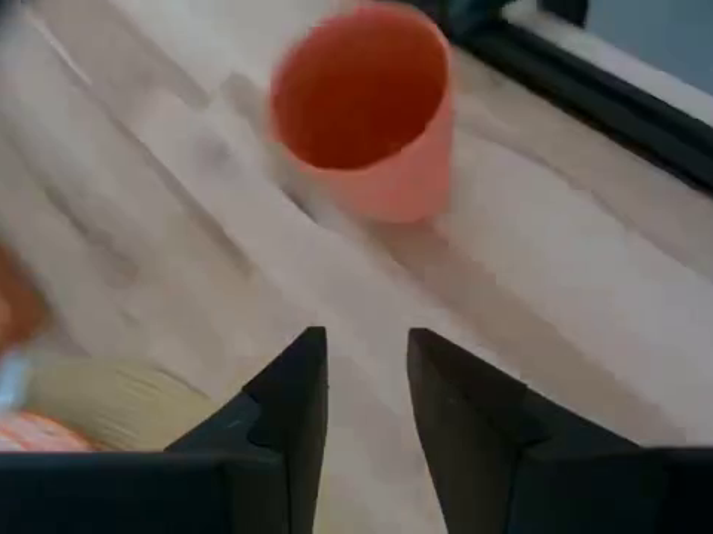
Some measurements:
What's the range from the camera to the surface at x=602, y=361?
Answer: Roughly 24.1 centimeters from the viewpoint.
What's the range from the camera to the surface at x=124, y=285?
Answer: Roughly 32.6 centimeters from the viewpoint.
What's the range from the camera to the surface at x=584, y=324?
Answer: Roughly 24.7 centimeters from the viewpoint.
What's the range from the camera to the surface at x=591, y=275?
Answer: Roughly 25.1 centimeters from the viewpoint.
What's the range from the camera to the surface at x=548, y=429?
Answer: Roughly 6.5 centimeters from the viewpoint.
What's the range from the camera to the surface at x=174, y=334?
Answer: Roughly 30.7 centimeters from the viewpoint.
